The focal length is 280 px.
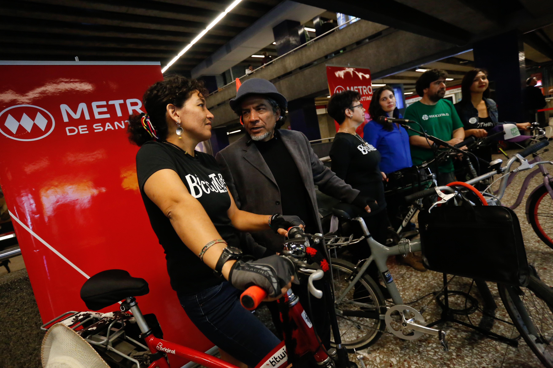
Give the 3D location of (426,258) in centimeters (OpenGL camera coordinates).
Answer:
(82, -41, -152)

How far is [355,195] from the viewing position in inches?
76.0

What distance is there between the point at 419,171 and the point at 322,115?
56.8ft

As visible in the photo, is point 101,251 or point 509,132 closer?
point 101,251

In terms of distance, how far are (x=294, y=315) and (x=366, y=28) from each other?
31.7 ft

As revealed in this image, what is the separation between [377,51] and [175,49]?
22.9 ft

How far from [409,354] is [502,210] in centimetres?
115

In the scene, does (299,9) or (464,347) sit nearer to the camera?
(464,347)

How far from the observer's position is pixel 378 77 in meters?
9.28

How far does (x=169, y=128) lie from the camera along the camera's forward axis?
120 centimetres

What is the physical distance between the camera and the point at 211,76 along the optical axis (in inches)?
591

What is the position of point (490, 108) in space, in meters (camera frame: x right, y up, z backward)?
(2.62, 0.92, -3.41)

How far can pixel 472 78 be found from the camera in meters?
3.25

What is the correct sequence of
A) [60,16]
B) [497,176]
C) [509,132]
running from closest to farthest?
[509,132], [497,176], [60,16]

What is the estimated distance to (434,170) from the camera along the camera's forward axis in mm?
2955

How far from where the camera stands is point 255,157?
165cm

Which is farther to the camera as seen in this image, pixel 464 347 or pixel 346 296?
pixel 346 296

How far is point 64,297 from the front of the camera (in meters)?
1.72

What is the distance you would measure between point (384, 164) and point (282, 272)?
2.30 meters

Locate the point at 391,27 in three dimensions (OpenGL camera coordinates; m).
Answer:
(3.41, 4.65, -8.29)

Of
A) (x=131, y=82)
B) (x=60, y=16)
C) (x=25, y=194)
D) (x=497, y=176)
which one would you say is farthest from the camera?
(x=60, y=16)

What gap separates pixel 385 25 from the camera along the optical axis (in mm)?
6395

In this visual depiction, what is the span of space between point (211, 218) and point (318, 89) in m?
10.2
